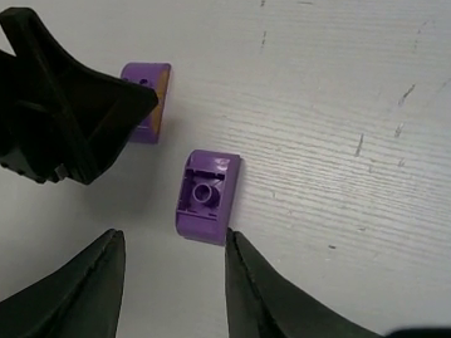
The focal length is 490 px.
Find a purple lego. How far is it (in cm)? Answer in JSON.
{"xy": [212, 172], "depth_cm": 33.0}
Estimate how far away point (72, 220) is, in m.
0.391
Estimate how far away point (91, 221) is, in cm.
38.5
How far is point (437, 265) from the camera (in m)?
0.292
